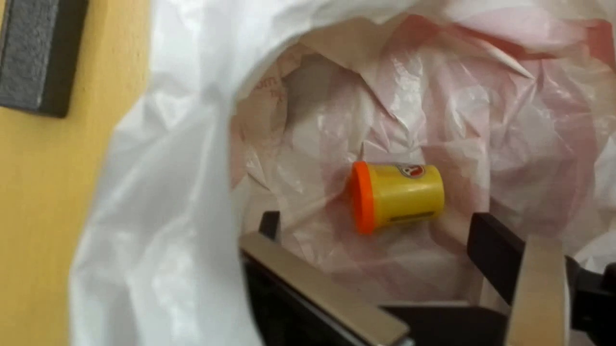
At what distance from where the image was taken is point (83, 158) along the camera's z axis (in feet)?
1.034

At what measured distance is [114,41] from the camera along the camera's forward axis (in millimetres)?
313

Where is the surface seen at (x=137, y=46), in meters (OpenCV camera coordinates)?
(-0.151, -0.112, 0.310)

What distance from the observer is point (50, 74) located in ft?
0.985

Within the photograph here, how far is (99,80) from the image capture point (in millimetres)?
314

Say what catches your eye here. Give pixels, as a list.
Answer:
- yellow container (408, 194)

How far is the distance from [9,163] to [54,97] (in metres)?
0.082

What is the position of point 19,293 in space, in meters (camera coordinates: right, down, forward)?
(-0.265, 0.109, 0.322)

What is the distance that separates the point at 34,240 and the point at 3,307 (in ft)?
0.226

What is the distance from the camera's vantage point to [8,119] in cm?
32.6

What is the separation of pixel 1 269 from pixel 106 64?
213 mm

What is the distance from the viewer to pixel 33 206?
0.322 m

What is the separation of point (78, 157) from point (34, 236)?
8.3cm

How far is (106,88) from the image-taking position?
31.3 cm

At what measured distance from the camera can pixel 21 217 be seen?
32.3 cm
